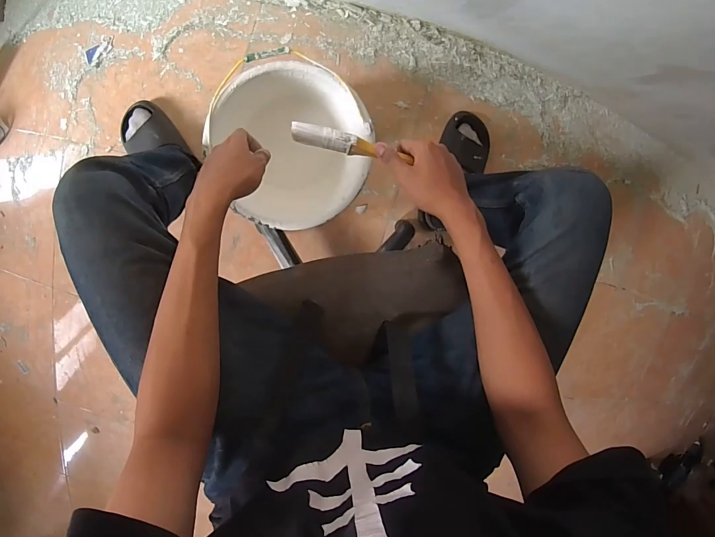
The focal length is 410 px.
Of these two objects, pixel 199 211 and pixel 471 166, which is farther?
pixel 471 166

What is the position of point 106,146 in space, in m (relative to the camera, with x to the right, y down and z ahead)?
(-0.575, -0.283, 0.778)

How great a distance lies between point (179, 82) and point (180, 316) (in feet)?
2.175

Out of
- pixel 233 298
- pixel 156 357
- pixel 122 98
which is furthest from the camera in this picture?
pixel 122 98

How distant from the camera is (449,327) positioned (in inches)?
17.94

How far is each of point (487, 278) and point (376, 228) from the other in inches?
21.29

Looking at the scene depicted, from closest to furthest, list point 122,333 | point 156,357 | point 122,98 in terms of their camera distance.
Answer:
point 156,357
point 122,333
point 122,98

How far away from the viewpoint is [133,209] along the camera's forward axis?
355mm

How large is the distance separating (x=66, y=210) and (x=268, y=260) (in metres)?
0.606

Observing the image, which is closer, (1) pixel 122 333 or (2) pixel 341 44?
(1) pixel 122 333

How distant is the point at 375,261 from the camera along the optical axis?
492 mm

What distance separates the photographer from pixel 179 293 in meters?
0.340

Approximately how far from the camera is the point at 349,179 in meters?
0.716

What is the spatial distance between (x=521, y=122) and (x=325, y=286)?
0.720 metres

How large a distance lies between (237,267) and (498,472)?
27.76 inches

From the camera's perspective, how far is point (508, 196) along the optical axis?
1.829 ft

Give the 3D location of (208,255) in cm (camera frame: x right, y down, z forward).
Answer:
(-13.6, -1.1, 35.6)

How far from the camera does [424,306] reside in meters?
0.473

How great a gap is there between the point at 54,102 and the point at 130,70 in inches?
8.92

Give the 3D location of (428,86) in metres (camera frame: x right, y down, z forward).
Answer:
(0.174, -0.407, 0.850)

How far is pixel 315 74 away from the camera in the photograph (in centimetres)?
63.3

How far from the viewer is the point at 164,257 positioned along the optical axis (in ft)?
1.178

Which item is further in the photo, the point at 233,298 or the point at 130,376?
the point at 233,298
